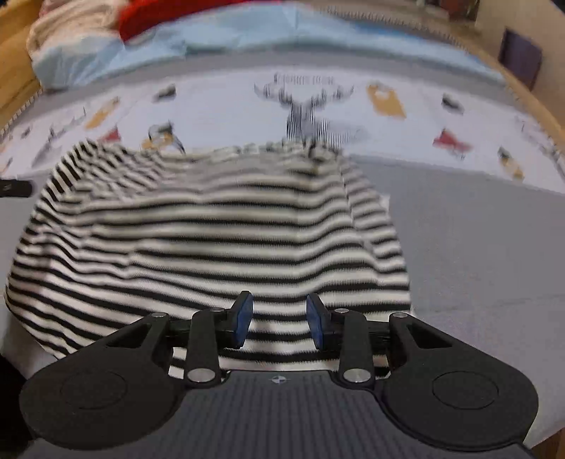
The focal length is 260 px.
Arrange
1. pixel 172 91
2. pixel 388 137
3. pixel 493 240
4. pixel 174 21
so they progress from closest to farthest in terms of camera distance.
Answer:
pixel 493 240 → pixel 388 137 → pixel 172 91 → pixel 174 21

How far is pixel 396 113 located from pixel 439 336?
1.420 ft

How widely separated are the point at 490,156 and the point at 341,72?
0.351 m

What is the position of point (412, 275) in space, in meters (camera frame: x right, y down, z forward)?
(0.132, 0.038, 0.237)

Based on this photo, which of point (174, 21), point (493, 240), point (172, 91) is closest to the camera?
point (493, 240)

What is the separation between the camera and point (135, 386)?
0.048m

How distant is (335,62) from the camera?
519 mm

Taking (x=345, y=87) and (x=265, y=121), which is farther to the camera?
(x=345, y=87)

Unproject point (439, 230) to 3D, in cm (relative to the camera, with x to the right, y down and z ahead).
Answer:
(18.2, -0.9, 26.3)

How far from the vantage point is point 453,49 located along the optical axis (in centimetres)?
64.8

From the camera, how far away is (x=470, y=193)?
291mm

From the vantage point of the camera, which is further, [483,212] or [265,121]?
[265,121]

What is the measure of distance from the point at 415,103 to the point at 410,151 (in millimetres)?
170

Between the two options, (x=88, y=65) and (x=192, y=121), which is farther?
(x=88, y=65)

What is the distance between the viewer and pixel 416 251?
0.251 meters

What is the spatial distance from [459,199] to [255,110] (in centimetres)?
34.0

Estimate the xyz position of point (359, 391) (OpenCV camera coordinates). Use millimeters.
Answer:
(18, 35, 51)

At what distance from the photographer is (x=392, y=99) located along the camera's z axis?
0.417 meters

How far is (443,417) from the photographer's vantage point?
3.7cm

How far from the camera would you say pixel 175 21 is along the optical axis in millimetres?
587

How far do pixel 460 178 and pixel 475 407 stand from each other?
1.198 feet

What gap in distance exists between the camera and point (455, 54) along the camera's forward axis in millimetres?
609

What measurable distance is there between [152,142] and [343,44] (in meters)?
0.559
